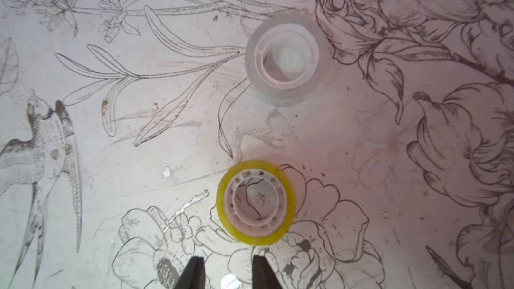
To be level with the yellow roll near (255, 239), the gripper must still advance 0.025 m.
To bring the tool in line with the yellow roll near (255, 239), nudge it right.
